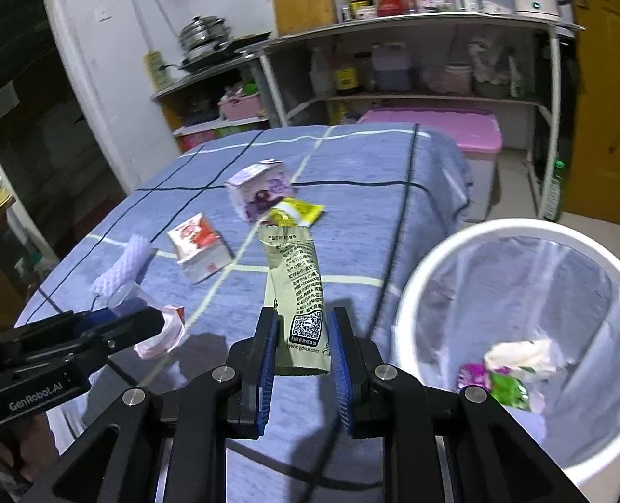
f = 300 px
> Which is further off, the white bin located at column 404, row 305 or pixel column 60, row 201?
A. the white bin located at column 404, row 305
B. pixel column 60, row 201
B
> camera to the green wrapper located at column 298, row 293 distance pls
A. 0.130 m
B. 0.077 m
A
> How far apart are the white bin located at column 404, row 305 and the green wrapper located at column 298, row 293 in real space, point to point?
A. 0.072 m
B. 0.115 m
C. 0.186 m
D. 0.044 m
B
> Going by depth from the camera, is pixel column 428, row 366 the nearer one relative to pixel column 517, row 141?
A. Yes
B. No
A
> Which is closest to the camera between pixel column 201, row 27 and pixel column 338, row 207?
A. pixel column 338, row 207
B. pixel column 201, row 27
A
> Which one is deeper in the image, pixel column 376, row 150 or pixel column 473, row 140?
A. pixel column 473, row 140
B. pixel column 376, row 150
A
